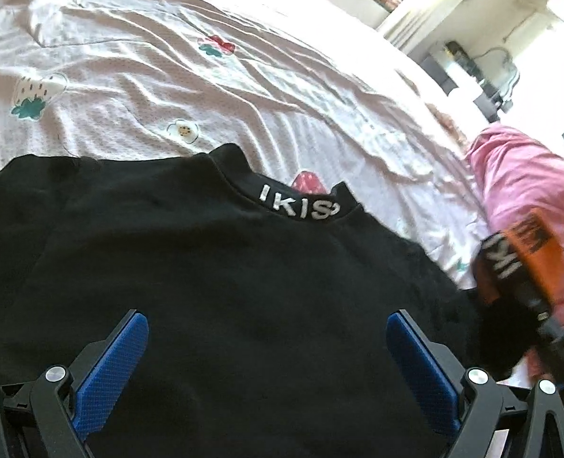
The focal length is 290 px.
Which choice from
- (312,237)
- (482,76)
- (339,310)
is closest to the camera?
(339,310)

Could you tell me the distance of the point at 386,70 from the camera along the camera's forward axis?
85.3 centimetres

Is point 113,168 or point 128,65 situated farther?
point 128,65

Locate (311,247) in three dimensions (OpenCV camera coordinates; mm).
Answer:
(26, 16, 252)

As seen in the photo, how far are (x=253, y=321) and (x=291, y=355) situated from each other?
37 mm

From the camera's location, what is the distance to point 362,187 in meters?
0.363

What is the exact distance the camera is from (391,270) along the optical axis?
0.298 metres

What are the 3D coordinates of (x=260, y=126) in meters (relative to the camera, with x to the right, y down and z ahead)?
(-0.023, -0.112, 0.305)

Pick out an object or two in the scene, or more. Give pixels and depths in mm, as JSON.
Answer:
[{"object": "black shirt", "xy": [218, 287], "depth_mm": 189}]

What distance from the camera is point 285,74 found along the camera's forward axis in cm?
40.9

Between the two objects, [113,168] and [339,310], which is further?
[339,310]

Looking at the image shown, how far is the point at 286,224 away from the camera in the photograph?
0.813 feet

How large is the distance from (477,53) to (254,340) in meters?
3.570

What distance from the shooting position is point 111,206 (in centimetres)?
16.3

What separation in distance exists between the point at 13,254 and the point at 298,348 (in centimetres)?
19.6

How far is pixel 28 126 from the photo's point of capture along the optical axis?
0.158 meters

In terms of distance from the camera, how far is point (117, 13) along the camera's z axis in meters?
0.277

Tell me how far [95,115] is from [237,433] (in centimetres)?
26.2
